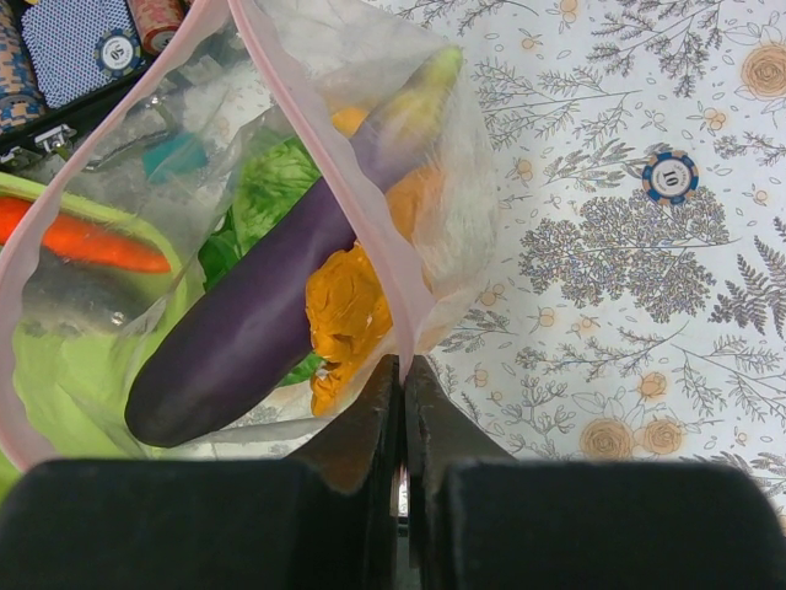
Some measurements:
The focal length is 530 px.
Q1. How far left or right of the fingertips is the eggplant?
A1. Left 6.3 centimeters.

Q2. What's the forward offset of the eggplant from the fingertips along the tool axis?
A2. 3.5 centimeters.

